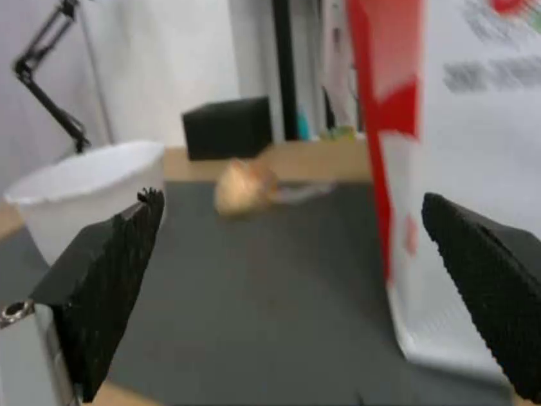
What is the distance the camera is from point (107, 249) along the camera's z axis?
86 mm

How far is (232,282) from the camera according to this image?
389 millimetres

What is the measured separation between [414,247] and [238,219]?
324 millimetres

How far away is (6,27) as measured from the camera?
0.997 metres

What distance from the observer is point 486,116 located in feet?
0.638

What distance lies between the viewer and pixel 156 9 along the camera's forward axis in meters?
0.881

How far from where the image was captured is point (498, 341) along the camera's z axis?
86mm

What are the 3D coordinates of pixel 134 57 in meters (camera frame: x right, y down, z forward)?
(-0.420, -0.336, 0.962)

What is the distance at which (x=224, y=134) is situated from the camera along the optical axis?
30.25 inches

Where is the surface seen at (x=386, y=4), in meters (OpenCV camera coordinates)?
(0.085, -0.110, 0.231)

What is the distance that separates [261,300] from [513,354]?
28.7cm

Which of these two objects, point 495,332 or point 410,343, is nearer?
point 495,332

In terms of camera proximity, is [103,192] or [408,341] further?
[103,192]

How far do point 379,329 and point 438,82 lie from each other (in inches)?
6.81

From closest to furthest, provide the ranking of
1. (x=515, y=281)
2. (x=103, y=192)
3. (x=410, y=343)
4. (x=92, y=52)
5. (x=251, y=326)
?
(x=515, y=281) < (x=410, y=343) < (x=251, y=326) < (x=103, y=192) < (x=92, y=52)

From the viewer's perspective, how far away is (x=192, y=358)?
1.000 feet

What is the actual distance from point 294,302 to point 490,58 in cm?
23.7
